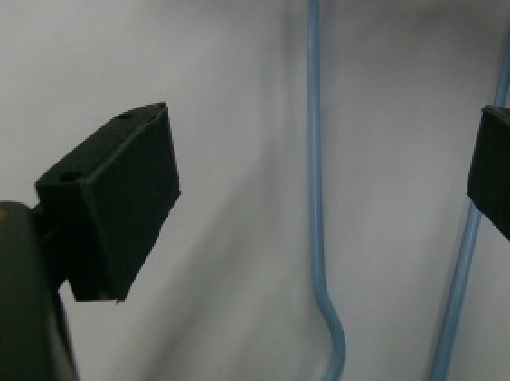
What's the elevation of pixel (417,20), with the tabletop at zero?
Its height is 0.0 centimeters.
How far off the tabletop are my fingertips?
The tips are 4.2 centimeters up.
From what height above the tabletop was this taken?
It's 13.8 centimeters up.
